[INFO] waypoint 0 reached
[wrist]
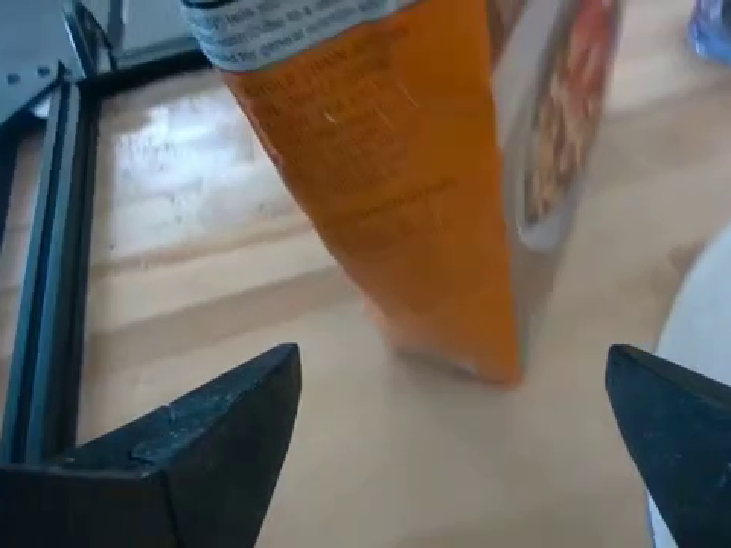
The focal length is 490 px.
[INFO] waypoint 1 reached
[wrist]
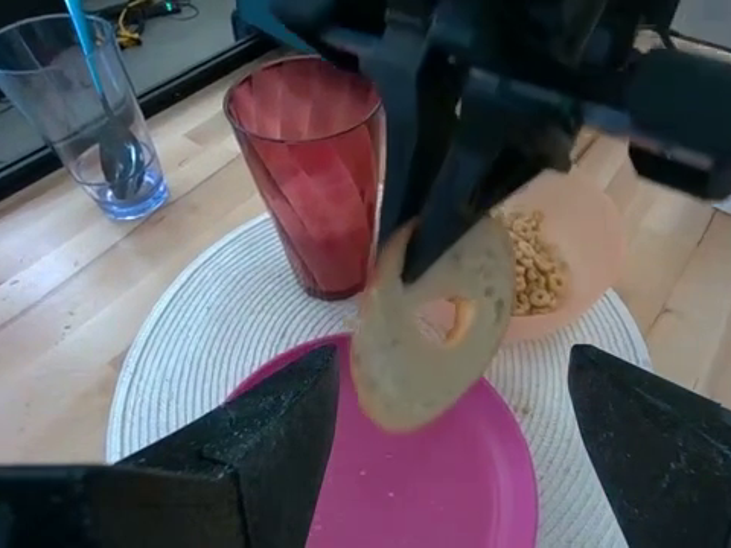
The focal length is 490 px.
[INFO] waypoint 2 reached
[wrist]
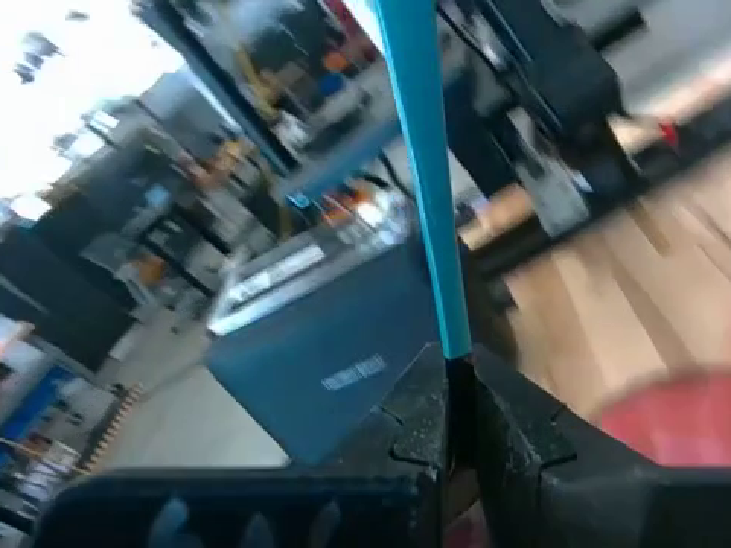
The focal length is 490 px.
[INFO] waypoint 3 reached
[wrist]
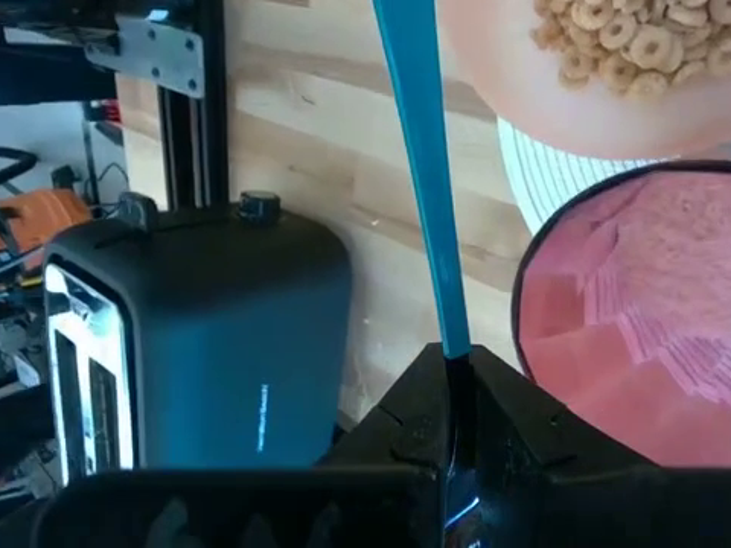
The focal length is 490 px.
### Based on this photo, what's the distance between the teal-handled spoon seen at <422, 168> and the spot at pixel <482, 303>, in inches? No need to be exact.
11

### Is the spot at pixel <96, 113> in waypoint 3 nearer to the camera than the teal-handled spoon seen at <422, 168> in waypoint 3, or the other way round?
teal-handled spoon seen at <422, 168> in waypoint 3

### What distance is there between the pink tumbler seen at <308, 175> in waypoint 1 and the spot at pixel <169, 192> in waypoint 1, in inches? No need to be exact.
10

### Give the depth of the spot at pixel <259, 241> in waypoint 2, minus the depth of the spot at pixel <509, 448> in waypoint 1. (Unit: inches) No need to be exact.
193

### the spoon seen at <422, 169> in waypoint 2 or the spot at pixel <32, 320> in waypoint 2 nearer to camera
spoon seen at <422, 169> in waypoint 2

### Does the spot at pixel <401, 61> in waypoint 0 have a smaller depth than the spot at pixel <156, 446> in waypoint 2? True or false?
True

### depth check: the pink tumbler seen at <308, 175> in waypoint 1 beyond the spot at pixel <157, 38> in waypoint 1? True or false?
False

